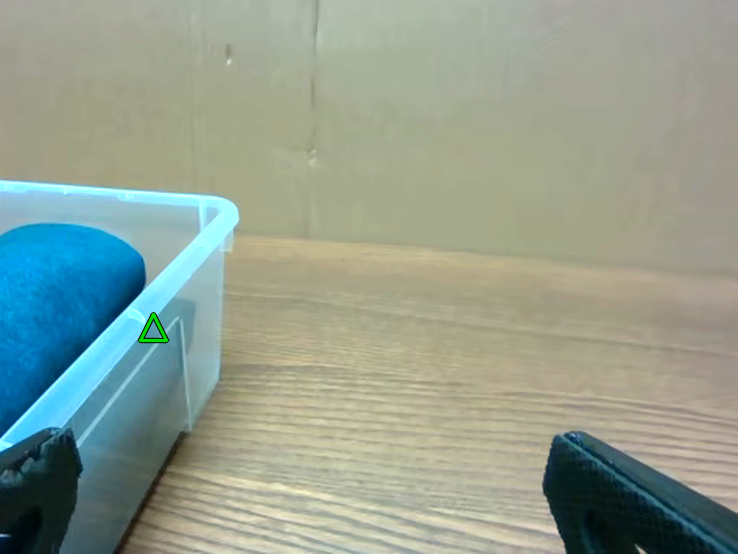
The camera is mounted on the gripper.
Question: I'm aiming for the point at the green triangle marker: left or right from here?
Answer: Left.

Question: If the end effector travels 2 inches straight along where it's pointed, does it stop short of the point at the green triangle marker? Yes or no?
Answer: Yes.

